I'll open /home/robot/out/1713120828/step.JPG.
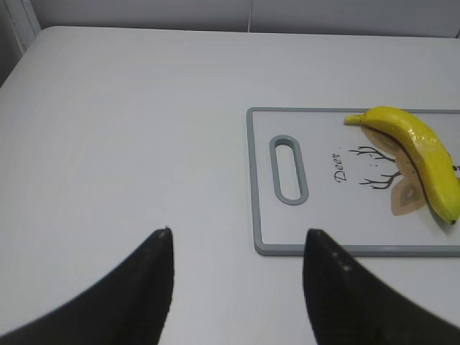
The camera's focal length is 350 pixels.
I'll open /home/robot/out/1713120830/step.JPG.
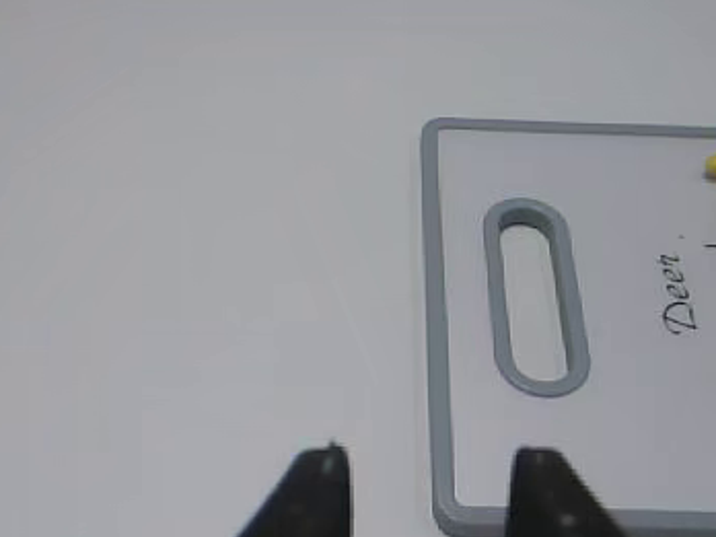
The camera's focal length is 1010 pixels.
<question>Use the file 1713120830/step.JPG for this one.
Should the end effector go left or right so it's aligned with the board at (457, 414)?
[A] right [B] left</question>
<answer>A</answer>
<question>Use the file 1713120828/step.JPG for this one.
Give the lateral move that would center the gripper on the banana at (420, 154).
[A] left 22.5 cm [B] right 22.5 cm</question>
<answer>B</answer>
